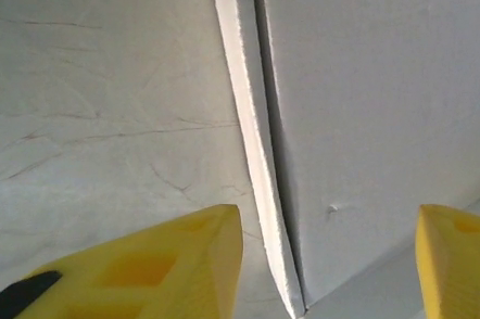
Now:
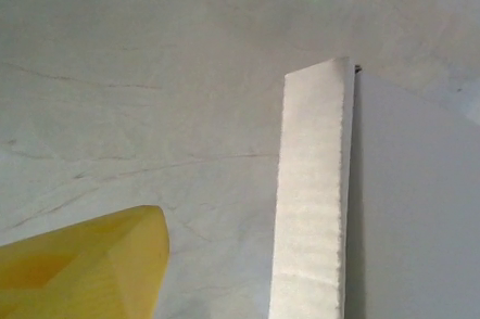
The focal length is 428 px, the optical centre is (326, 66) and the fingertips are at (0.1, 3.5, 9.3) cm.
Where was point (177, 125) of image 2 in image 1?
[145, 77]
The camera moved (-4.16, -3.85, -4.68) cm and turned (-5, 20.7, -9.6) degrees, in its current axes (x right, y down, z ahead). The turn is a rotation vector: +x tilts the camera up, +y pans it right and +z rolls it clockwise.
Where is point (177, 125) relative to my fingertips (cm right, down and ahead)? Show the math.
Match in image 1: (145, 77)
Lens distortion: small
Corrected for the turn = (145, 77) rotated by (5, -20.7, 9.6) degrees = (-78, -17)
Shift in x = -78 − 177 = -255 px
Pixels from centre = -78 − 326 = -404 px
Depth = (focal length × move right − pixels from centre × move ahead) / shift = (428 × (-4.16) − (-404) × (-4.68)) / (-255) = (-1780.48 − 1890.72) / (-255) = -3671.2 / (-255) = 14.4 cm
Right of the camera = (x − centre x) × depth / focal length = (177 − 326) × 14.4 / 428 = -5.0 cm
Down from the camera = (y − centre y) × depth / focal length = (125 − 66) × 14.4 / 428 = 2.0 cm
From the fingertips = (right, down, depth) − fingertips = (-5.0, 2.0, 14.4) − (0.1, 3.5, 9.3) = (-5.1, -1.5, 5.1) cm
Between the fingers? no
